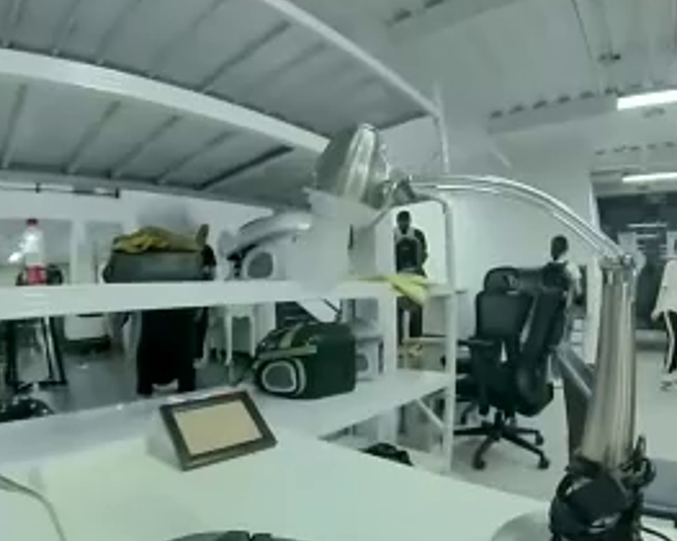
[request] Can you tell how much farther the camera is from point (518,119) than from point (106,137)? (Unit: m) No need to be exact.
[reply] Point (518,119) sits 3.2m further back.
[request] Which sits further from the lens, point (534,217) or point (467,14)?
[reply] Looks like point (534,217).
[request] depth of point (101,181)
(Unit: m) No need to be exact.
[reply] Depth: 1.1m.
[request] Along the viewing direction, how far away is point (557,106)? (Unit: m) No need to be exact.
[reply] Depth: 3.9m.
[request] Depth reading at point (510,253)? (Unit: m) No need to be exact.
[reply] Looks like 5.0m.
